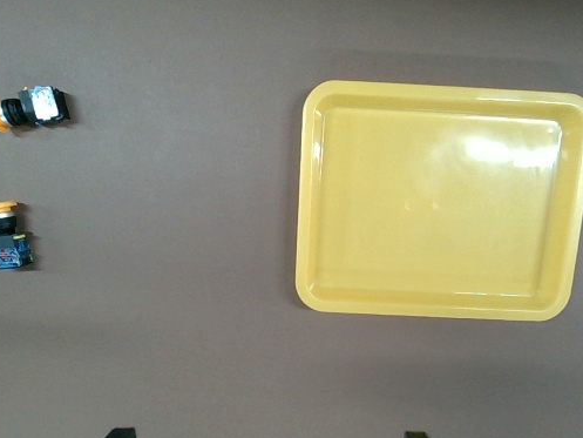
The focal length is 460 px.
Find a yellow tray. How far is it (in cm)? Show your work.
Position in the image: (313, 203)
Edge pixels: (438, 315), (450, 87)
Apparent span = √((450 - 438)² + (315 - 87)²) = 228 px
True span ≈ 26.5 cm
Depth = focal length · true span / apparent span = 460 · 26.5 / 228 = 53.5 cm
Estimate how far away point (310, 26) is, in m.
0.514
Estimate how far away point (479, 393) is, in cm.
59.8
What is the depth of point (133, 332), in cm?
58.2
